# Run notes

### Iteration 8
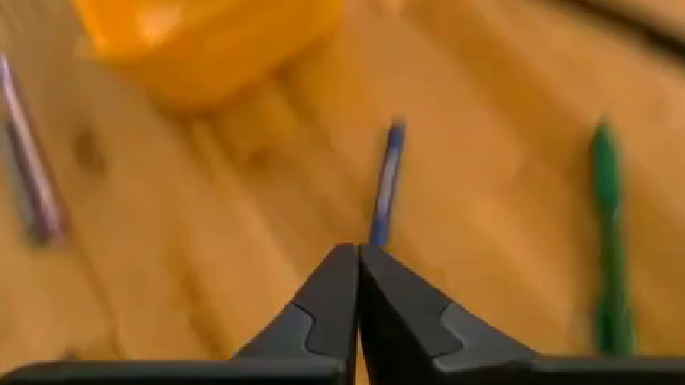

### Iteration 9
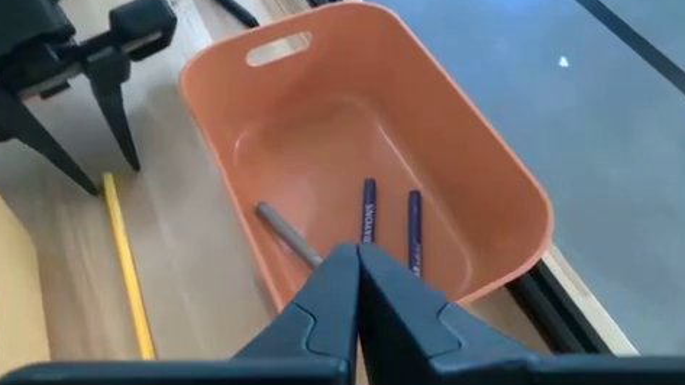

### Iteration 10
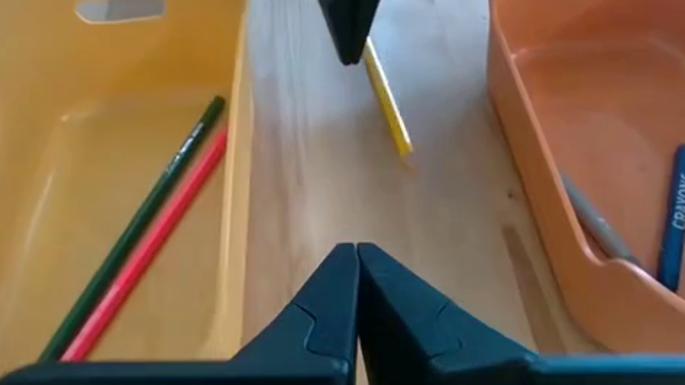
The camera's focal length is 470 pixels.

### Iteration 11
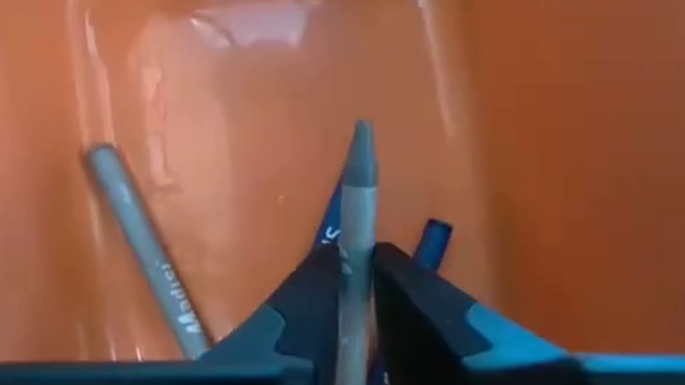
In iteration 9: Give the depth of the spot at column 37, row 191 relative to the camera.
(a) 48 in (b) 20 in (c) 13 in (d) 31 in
c

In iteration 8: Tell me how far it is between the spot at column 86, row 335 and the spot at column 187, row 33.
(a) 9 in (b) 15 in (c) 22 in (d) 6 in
d


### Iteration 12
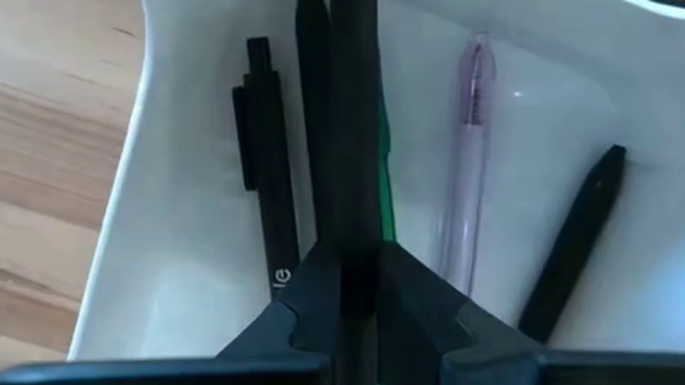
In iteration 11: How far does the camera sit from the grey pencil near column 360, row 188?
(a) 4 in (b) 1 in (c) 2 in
a

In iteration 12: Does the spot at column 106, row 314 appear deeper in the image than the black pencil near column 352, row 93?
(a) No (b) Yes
b

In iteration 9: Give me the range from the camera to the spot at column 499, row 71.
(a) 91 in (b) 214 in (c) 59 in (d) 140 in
c

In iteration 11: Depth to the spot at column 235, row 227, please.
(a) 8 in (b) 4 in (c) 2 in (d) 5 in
d

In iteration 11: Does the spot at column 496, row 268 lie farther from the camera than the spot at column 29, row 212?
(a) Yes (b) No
a

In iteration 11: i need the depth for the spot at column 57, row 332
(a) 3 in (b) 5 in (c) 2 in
b

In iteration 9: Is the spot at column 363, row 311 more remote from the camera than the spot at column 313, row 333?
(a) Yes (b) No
a

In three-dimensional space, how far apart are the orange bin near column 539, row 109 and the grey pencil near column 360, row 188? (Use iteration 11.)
2 in.

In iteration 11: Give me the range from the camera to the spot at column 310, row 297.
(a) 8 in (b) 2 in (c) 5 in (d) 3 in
d

